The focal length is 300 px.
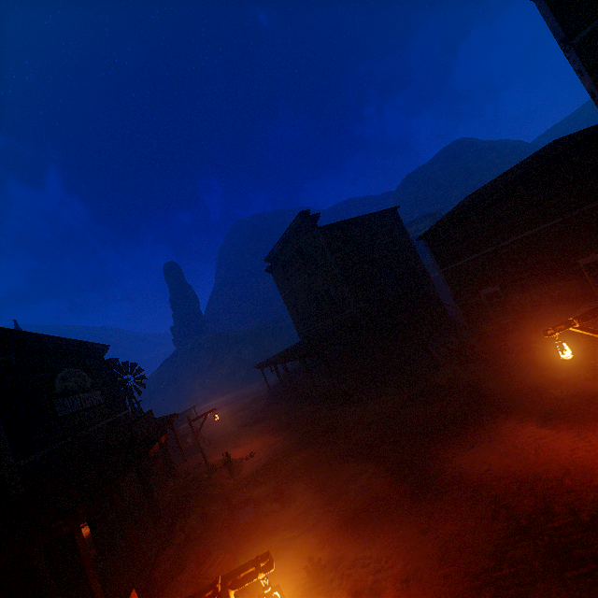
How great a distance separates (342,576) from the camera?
256 inches

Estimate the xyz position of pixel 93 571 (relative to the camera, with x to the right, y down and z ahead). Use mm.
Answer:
(-4365, 5797, 6363)

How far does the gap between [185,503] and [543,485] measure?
40.0ft

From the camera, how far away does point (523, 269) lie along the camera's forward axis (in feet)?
42.0

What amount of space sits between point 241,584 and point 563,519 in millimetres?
6165

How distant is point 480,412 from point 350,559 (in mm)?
6696

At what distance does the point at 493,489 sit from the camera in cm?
702

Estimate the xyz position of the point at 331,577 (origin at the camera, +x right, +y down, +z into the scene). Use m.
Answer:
(0.71, 6.16, 6.61)

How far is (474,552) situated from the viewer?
18.9 ft

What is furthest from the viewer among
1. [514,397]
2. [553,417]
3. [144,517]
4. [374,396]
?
[374,396]

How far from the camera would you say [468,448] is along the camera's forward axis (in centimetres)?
893

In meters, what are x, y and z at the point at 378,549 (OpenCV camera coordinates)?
(1.81, 5.70, 6.79)

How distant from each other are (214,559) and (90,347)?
11817mm

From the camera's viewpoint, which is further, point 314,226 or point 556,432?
point 314,226

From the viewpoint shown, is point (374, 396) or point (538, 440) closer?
point (538, 440)

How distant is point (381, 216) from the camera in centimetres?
2373

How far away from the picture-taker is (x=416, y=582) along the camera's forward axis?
18.6 feet

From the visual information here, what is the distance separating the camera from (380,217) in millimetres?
23656

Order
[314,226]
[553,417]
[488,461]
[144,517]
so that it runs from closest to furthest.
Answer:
[488,461], [553,417], [144,517], [314,226]

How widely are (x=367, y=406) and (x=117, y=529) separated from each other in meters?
11.9

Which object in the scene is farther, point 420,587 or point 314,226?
point 314,226

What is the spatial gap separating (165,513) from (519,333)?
15321 millimetres

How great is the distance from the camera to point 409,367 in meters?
19.8
